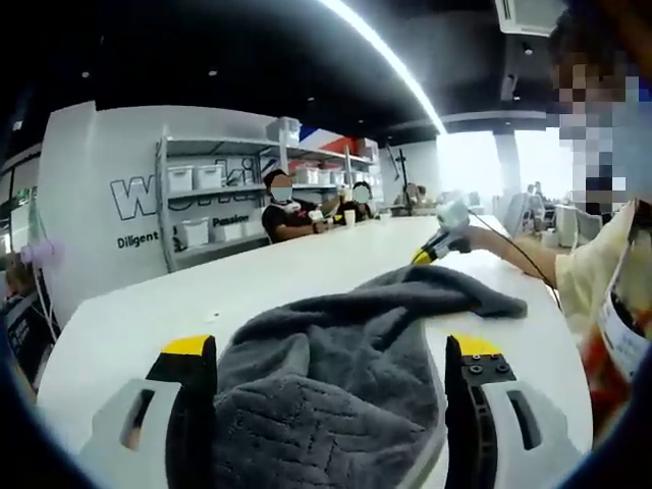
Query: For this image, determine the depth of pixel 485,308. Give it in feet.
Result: About 0.8 feet from the camera.
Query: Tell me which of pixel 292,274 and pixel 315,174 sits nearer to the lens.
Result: Pixel 292,274 is nearer the lens.
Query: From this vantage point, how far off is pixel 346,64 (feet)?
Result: 6.8 feet or so.
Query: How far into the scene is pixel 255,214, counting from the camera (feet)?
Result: That's 8.3 feet.
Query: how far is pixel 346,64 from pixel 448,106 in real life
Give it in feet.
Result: Looks like 8.9 feet.
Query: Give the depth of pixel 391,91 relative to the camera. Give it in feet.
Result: Around 9.4 feet.
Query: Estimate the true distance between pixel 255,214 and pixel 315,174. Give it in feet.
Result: It comes to 3.8 feet.
